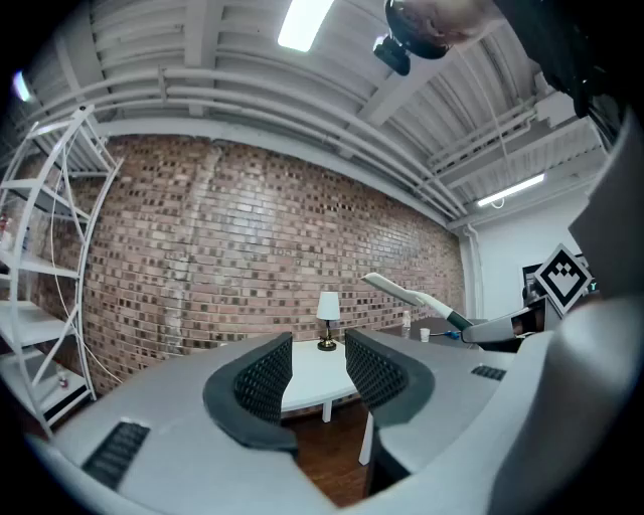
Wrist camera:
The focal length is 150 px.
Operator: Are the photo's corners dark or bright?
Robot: The corners are dark, outside the round fisheye view.
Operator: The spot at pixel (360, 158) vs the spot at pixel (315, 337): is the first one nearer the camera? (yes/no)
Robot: No
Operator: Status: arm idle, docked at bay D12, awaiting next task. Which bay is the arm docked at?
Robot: Bay D12
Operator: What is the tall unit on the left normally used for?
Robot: Storing things on shelves
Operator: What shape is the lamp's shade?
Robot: The shade is roughly cylindrical.
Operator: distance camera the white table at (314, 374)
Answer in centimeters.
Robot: Around 58.5 centimetres
